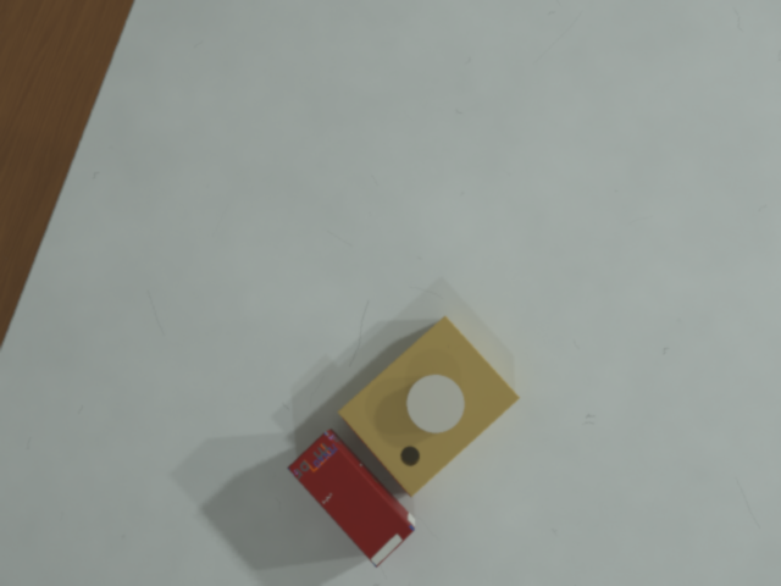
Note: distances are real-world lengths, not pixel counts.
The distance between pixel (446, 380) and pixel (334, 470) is 6.6 centimetres.
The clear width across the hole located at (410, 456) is 0.9 centimetres.
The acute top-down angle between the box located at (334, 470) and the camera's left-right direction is 47°.
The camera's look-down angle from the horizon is 82°.
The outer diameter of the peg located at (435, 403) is 2.7 centimetres.
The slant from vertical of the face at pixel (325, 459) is 90°.
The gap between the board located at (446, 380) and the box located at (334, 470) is 0.7 centimetres.
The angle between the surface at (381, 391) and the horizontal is 0°.
